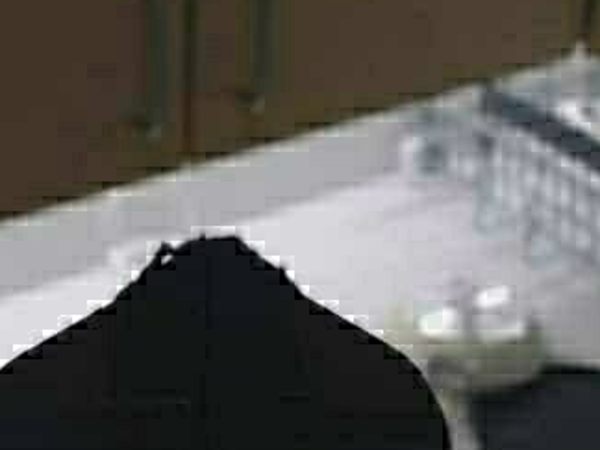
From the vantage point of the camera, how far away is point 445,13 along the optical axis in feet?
2.752

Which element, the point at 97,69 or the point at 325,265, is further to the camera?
the point at 325,265

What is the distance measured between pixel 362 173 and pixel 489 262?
191 millimetres

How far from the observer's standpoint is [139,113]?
706 mm

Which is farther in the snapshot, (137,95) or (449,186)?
(449,186)

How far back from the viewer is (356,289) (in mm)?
1183

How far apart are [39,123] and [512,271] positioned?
0.687m

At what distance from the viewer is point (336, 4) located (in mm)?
768

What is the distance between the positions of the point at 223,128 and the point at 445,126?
0.644m

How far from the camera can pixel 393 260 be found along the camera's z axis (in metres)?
1.236

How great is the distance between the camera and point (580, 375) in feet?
3.603

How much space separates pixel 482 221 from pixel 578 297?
146 millimetres

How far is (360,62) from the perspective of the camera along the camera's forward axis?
80.6 centimetres

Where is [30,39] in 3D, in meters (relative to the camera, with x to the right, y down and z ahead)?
(-0.146, -0.101, 0.639)

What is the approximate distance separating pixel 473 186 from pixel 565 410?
0.367 m

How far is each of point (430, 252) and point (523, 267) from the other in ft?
0.320

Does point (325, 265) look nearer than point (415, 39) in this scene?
No

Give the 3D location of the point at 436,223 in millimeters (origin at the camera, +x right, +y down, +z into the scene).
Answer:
(149, -2, 1301)

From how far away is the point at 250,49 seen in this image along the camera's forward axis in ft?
2.429

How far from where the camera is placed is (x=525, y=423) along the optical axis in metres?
1.051

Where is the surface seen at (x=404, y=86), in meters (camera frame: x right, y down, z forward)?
(0.074, -0.098, 0.843)
